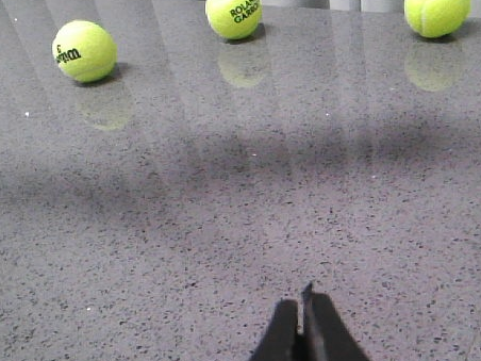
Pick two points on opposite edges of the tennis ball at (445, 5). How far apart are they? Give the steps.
Real size ~ 6.8 cm
Opposite edges: (404, 5), (469, 5)
Apparent size = 469 - 404 = 65 px
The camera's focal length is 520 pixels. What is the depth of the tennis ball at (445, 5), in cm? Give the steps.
Distance from the camera = focal length * real size / apparent size = 520 * 6.8 / 65 = 54.4 cm
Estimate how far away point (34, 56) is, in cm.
67.7
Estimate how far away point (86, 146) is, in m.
0.48
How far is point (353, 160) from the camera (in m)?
0.42
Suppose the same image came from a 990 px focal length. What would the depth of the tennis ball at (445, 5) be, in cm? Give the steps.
Distance from the camera = focal length * real size / apparent size = 990 * 6.8 / 65 = 103.6 cm
